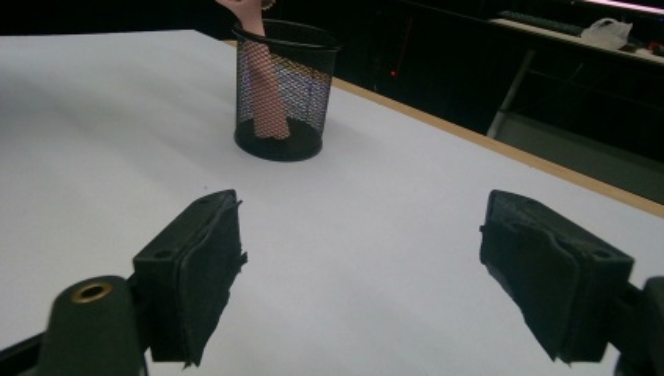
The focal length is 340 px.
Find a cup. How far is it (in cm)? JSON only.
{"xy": [285, 94], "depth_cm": 26.7}
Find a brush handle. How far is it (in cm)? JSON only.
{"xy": [262, 86], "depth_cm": 26.5}
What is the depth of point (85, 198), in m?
0.217
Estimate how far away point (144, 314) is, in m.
0.059
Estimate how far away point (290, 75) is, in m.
0.260
